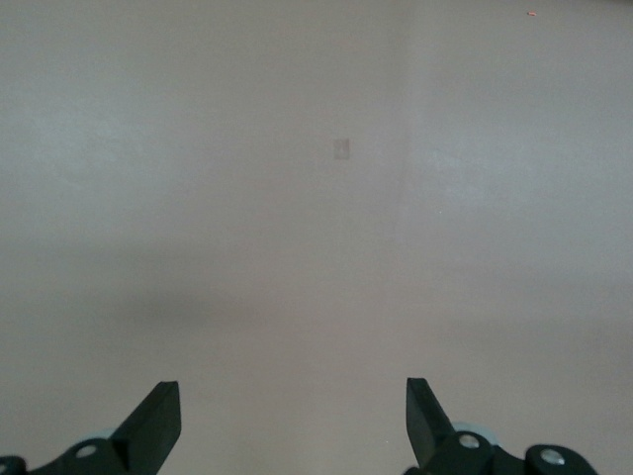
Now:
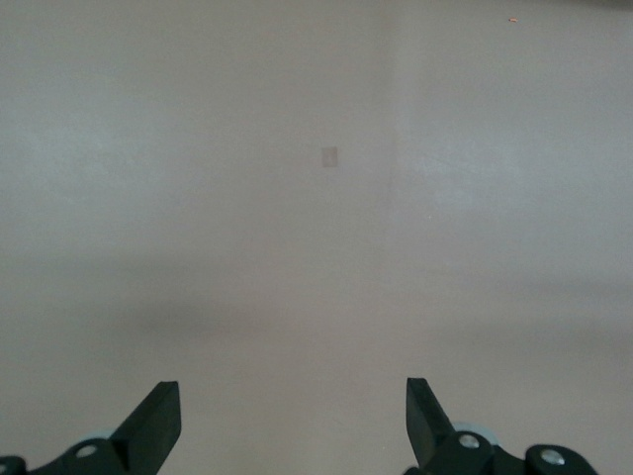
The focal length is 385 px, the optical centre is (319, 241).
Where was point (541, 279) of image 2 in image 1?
[550, 278]
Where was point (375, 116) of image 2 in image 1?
[388, 108]
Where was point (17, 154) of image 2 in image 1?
[25, 139]
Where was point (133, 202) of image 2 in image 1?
[141, 190]
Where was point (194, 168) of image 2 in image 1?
[204, 157]
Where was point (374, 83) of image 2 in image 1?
[388, 75]
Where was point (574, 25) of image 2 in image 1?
[594, 20]
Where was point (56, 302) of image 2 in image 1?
[63, 289]
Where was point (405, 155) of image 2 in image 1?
[417, 149]
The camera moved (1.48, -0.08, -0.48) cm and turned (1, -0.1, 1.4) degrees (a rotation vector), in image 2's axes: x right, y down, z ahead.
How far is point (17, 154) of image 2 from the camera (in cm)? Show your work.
Match in image 1: (25, 139)
Lens distortion: small
Without the rotation = (25, 139) rotated by (-1, 0.1, -1.4) degrees = (25, 153)
Disparity in x = 25 - 17 = 8 px, too small to triangulate
Depth by eye: about 55.2 cm
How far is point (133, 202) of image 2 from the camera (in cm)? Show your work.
Match in image 1: (141, 190)
Lens distortion: small
Without the rotation = (141, 190) rotated by (-1, 0.1, -1.4) degrees = (141, 201)
Disparity in x = 141 - 133 = 8 px, too small to triangulate
Depth by eye: about 56.6 cm
